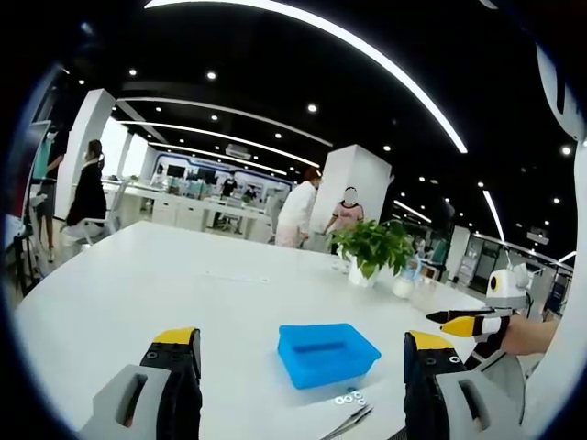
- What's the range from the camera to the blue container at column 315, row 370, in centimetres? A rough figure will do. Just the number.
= 24
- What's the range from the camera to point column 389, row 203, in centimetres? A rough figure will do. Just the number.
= 400
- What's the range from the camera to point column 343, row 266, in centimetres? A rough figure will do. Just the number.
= 116
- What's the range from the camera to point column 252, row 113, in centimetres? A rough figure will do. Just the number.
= 308
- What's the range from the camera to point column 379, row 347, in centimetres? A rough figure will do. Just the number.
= 40
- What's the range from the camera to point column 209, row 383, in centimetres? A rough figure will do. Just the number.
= 20
